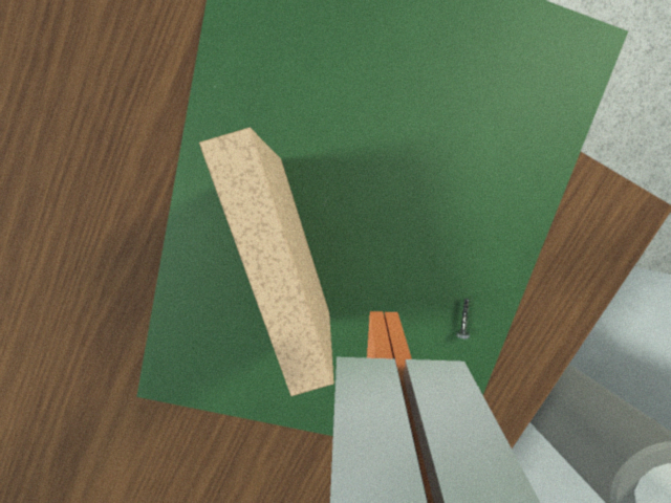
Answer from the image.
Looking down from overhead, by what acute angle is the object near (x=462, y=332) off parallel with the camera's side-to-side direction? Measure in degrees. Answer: 89°
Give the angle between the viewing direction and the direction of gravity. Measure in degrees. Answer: 11°
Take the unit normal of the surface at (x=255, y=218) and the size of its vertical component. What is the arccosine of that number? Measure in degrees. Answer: 0°
